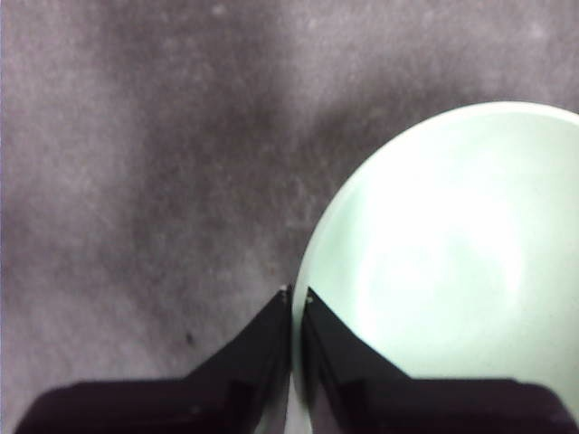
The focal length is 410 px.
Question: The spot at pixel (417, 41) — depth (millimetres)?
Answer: 192 millimeters

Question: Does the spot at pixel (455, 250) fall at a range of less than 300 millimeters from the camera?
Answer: yes

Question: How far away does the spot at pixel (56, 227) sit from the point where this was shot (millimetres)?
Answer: 162 millimeters

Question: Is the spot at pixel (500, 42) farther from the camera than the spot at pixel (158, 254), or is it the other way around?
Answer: the spot at pixel (500, 42)

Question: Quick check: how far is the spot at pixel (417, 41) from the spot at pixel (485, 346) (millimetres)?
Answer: 138 millimeters

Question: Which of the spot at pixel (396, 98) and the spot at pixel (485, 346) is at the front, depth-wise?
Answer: the spot at pixel (485, 346)

